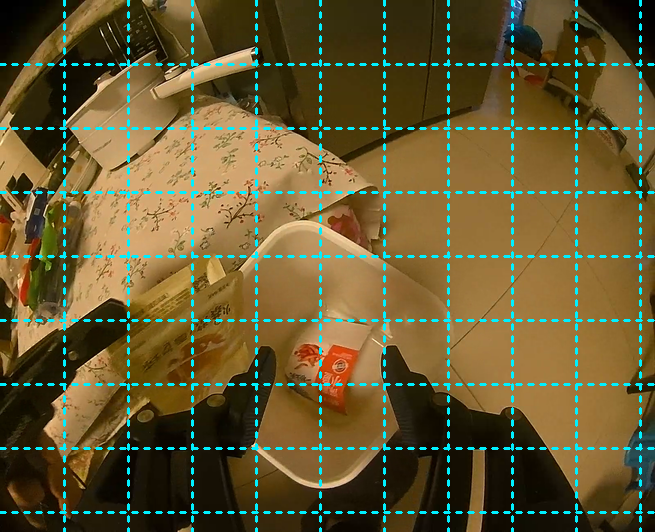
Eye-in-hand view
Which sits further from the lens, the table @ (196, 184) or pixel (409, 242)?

pixel (409, 242)

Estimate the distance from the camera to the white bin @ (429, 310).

0.235 m

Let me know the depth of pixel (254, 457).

0.419 m

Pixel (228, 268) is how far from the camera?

0.262 m

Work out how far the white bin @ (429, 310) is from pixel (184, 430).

0.228 m

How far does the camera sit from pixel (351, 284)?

0.315 m

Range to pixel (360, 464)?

0.183 m

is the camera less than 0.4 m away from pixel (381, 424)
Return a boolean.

true

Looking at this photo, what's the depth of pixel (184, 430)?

0.064 m

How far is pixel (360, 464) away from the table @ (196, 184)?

0.349 m

